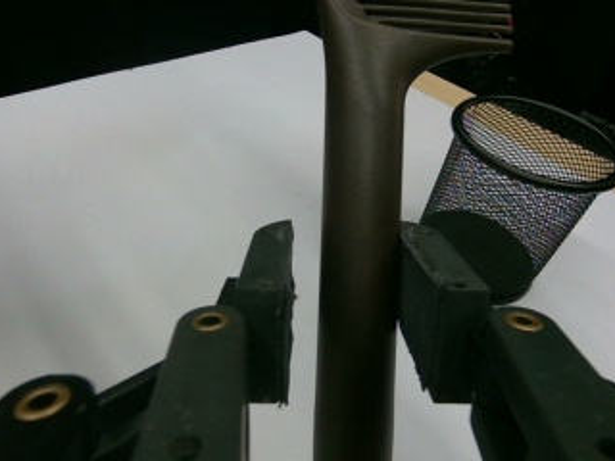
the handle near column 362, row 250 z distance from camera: 81 millimeters
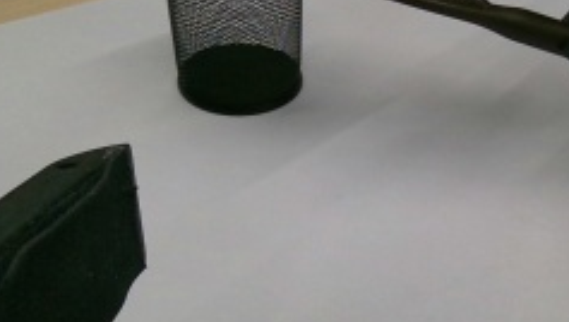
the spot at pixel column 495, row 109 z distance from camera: 345 millimeters
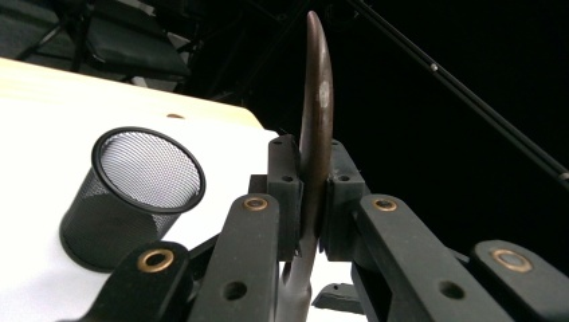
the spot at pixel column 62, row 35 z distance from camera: 1337 millimeters
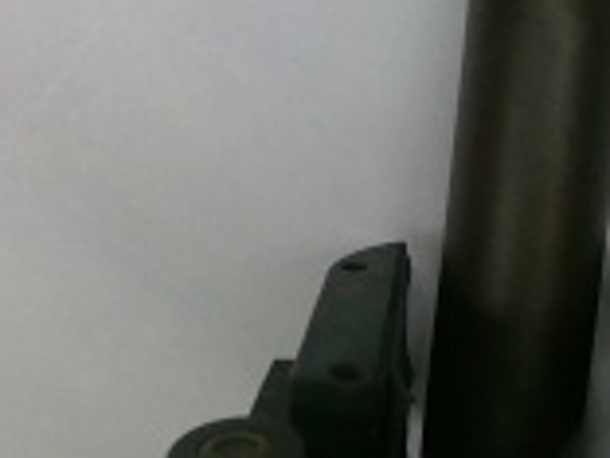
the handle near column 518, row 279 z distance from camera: 79 millimeters
